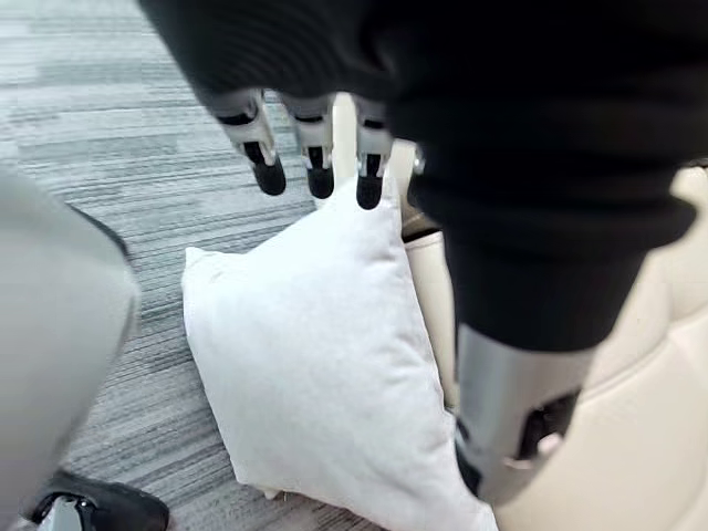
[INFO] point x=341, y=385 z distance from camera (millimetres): 279
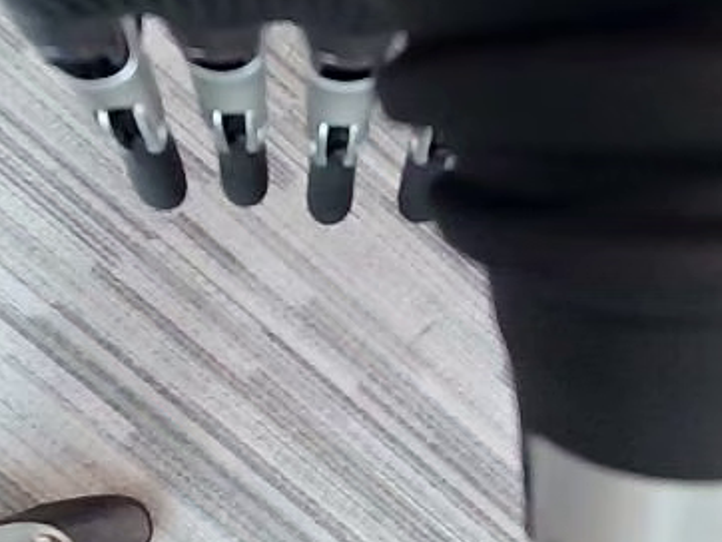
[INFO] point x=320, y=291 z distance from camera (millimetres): 579
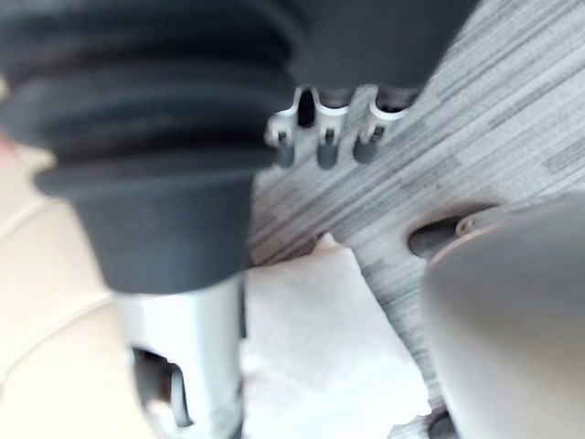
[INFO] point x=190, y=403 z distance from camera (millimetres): 63
